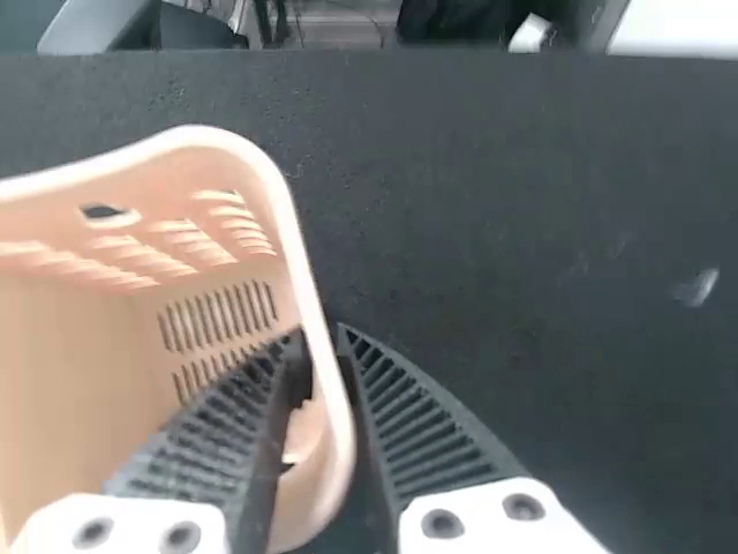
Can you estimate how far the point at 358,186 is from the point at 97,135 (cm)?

16.5 cm.

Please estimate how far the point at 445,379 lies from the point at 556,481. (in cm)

6.2 cm.

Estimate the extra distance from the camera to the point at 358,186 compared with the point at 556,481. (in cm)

6.8 cm.

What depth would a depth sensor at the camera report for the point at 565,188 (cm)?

28.1 cm.

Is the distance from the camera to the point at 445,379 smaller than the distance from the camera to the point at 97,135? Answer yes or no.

Yes.

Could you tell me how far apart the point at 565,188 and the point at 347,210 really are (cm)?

11.7 cm.

